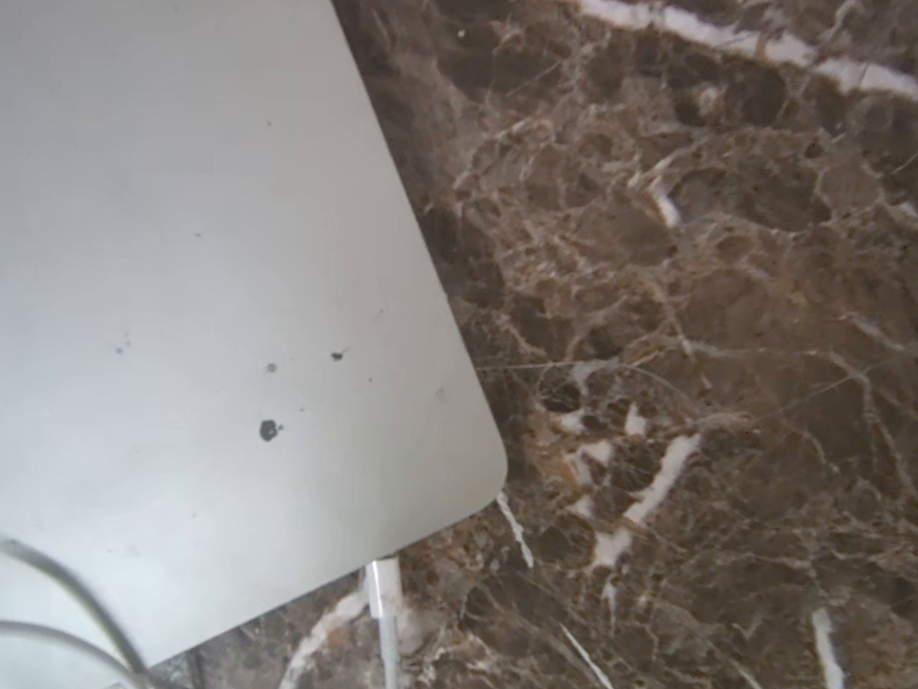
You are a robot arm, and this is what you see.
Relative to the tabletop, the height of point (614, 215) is 0.0 inches.
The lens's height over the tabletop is 5.4 inches.
